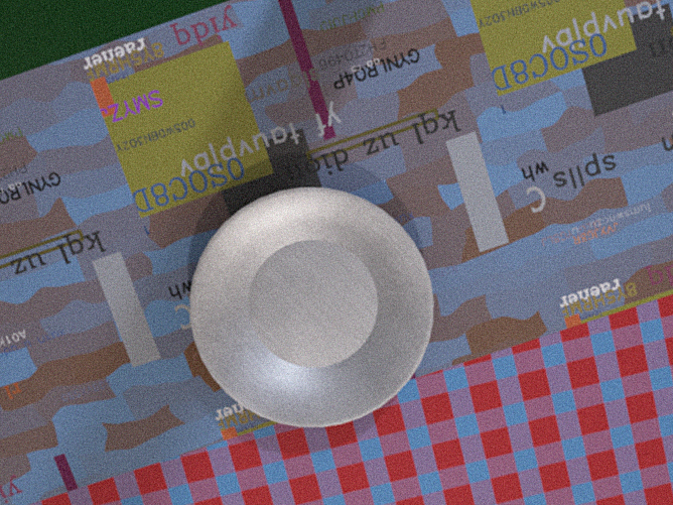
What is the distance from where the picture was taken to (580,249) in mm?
336

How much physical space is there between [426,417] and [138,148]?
9.65 inches

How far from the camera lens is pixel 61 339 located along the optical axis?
342 mm

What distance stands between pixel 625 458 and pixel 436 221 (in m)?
0.198

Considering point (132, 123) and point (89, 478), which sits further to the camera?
point (89, 478)

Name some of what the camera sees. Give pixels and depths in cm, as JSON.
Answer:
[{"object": "plate", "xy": [311, 306], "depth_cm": 33.6}]

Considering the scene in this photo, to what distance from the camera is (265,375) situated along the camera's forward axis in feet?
1.094

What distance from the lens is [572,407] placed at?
1.138ft

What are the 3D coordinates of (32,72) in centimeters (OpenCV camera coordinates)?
(-18.1, -10.7, 32.5)

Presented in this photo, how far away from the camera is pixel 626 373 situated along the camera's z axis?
0.345 metres

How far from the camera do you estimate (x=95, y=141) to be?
0.329m

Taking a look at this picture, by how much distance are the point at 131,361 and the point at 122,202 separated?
10.0 centimetres

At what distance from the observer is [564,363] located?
0.344 m

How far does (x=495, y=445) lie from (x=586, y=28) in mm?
262

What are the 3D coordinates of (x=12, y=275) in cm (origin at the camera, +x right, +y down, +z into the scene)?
(-20.0, 1.4, 33.8)

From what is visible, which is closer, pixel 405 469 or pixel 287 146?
pixel 287 146

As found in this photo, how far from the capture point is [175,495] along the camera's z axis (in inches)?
13.92
